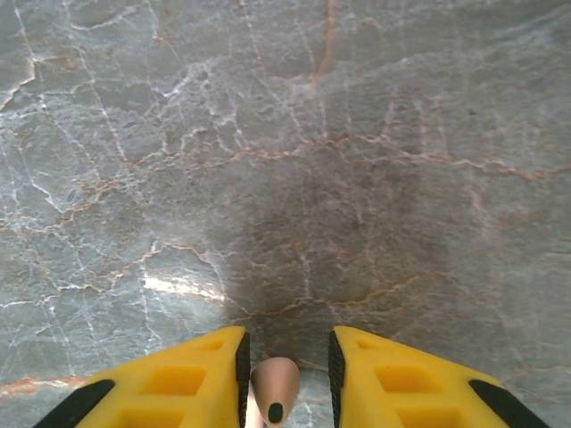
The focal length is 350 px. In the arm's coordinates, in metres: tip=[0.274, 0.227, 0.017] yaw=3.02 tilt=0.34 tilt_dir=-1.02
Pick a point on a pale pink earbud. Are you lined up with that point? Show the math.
Pale pink earbud: at (275, 392)
Spot straight below the gripper: (292, 337)
Gap right in the image: about -0.003 m
Gap up in the image: about -0.010 m
Image right, in the arm's axes = (cos(yaw), sin(yaw)) = (cos(3.02), sin(3.02)) = (-0.993, 0.121)
Image up, in the arm's axes = (-sin(yaw), cos(yaw)) = (-0.121, -0.993)
Move = gap right * image right + gap up * image up = -0.003 * (-0.993, 0.121) + (-0.010) * (-0.121, -0.993) = (0.004, 0.010) m
Goal = tip + move = (0.274, 0.227) + (0.004, 0.010) = (0.278, 0.237) m
Distance to move = sqrt(0.004^2 + 0.010^2) = 0.011 m
Lined up (within 0.02 m)? 0.011 < 0.02, so yes
